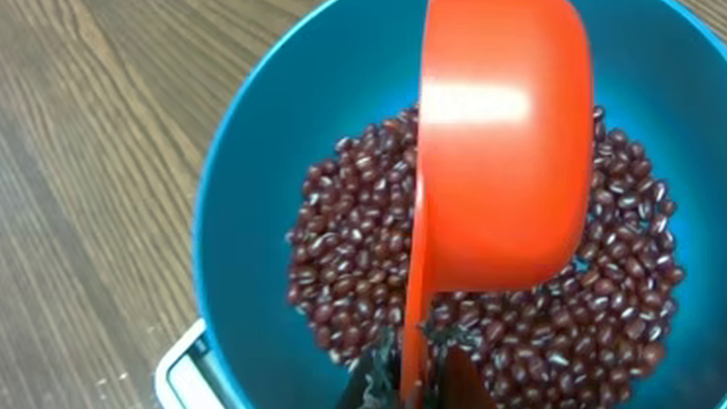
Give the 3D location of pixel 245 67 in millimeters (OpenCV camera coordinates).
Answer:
(-63, -74, 346)

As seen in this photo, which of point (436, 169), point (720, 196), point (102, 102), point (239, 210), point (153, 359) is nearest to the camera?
point (436, 169)

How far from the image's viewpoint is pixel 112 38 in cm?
38.2

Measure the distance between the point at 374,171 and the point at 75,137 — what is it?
0.207m

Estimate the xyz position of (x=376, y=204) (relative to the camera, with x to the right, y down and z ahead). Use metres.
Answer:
(0.005, 0.000, 0.233)

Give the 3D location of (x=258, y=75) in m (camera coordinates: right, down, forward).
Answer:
(-0.034, -0.043, 0.211)

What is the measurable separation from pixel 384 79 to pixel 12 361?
0.229 metres

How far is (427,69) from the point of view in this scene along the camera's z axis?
0.331 ft

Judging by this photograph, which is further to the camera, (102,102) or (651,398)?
(102,102)

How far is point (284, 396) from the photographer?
190mm

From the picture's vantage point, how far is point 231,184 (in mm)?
211

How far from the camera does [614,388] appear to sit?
19.2cm

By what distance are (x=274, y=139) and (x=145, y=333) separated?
0.453 feet

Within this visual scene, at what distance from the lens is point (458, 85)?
0.100 m

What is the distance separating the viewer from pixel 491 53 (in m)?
0.101

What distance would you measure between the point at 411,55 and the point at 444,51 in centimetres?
13.9

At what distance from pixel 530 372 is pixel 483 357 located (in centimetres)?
1.6

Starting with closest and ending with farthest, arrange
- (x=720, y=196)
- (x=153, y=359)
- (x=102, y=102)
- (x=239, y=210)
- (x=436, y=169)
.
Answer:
(x=436, y=169), (x=720, y=196), (x=239, y=210), (x=153, y=359), (x=102, y=102)

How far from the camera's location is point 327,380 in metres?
0.210

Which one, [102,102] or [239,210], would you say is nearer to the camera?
[239,210]

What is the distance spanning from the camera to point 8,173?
1.213 feet

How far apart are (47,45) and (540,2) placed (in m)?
0.367

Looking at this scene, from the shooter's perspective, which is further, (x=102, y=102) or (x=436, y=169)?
(x=102, y=102)
